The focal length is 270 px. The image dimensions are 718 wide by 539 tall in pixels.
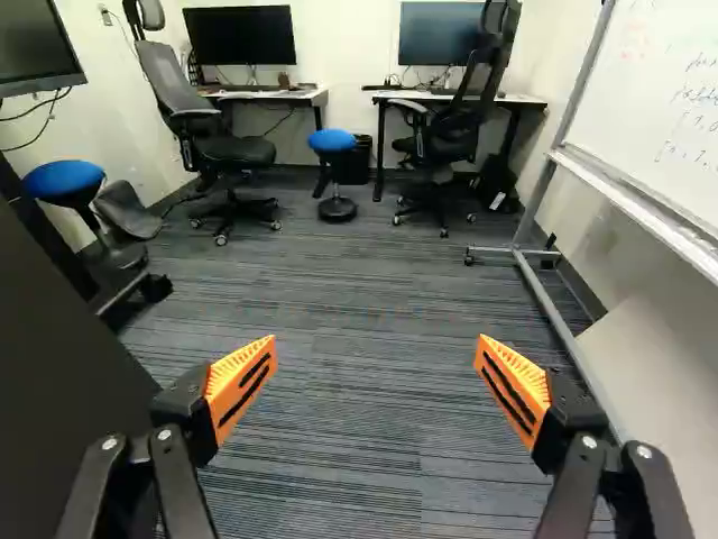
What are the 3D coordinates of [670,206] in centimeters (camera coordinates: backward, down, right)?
(-72.6, -21.1, 84.6)

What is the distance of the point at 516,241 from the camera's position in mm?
1591

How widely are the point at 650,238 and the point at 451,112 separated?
1133mm

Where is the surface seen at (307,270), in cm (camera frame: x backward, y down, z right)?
(-163.4, -7.1, -36.4)

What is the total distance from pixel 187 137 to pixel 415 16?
177.1 centimetres

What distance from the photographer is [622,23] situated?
88.9 centimetres

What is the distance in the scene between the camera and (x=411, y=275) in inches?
63.21

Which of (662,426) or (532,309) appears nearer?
(662,426)

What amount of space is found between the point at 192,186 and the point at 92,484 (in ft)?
9.821

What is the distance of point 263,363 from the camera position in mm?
175

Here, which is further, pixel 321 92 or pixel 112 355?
pixel 321 92

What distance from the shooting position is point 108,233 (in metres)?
1.762

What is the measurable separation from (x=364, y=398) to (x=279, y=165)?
8.710ft

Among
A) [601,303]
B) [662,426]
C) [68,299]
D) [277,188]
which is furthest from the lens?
[277,188]

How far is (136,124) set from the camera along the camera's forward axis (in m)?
1.906

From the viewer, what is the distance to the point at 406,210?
207.7 centimetres

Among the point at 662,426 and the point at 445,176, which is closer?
the point at 662,426

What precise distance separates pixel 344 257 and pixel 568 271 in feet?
4.326

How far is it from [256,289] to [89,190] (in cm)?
89.4

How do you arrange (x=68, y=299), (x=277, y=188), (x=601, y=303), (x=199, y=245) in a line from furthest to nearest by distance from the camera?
(x=277, y=188), (x=199, y=245), (x=601, y=303), (x=68, y=299)

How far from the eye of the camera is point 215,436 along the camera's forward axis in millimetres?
122

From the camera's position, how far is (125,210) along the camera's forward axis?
5.872 feet

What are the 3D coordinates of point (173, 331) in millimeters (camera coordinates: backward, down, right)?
(-1261, 236, -915)
